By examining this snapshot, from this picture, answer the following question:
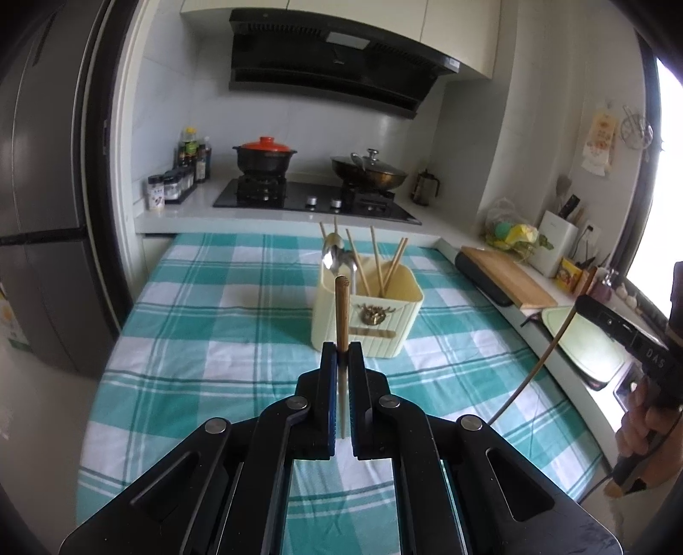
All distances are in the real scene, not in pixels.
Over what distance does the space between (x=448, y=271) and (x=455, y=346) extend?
0.352 meters

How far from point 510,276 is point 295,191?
0.861 metres

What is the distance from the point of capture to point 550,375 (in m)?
0.445

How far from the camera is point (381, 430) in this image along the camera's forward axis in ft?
0.231

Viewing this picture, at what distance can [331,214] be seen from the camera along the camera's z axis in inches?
34.01

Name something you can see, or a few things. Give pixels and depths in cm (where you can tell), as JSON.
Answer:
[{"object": "lidded wok", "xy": [369, 171], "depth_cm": 89.2}, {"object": "stove", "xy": [316, 198]}, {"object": "cream utensil holder", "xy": [385, 320], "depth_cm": 39.5}, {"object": "red lid", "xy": [266, 146], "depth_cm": 84.4}, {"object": "teal checked tablecloth", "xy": [192, 324], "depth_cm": 41.8}]

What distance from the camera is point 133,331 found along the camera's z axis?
0.358 meters

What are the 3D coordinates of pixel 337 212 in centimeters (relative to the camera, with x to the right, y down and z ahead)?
(-0.5, -23.9, 88.2)

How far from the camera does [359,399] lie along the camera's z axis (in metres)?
0.080

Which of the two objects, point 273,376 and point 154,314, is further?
point 154,314

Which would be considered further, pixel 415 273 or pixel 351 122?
pixel 351 122

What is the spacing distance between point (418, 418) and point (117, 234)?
0.841 m

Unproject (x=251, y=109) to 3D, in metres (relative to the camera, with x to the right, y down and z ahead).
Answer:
(-0.406, -0.804, 0.981)

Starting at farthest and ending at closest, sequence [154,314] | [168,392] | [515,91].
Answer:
[515,91] > [154,314] > [168,392]

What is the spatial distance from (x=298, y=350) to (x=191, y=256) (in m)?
0.397

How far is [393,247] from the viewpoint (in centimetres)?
84.5

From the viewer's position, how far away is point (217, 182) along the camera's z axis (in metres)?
1.024

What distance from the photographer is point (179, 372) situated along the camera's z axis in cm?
32.9
